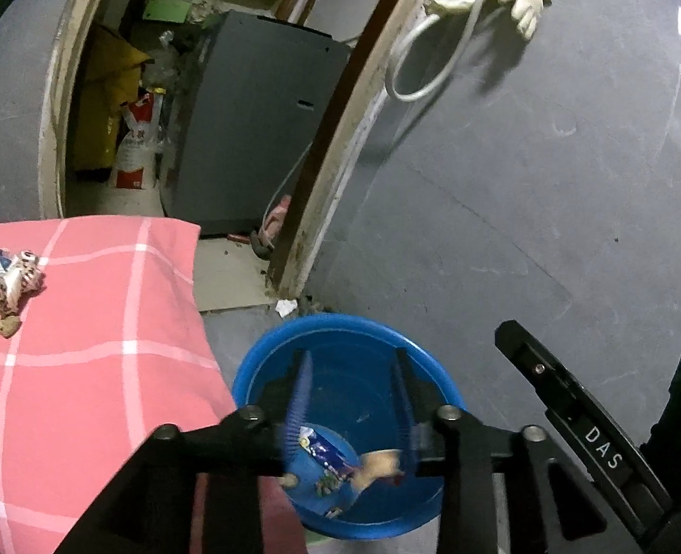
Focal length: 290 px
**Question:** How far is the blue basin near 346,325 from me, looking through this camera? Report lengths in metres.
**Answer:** Maybe 0.374 metres.

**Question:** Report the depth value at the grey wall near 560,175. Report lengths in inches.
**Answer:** Approximately 16.4 inches.

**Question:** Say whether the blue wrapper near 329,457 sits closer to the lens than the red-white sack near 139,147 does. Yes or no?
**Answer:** yes

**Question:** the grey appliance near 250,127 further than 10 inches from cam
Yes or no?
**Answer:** yes

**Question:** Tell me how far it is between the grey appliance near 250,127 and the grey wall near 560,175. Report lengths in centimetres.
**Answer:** I get 90.7 centimetres.

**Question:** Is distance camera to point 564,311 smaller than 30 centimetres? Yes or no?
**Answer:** no

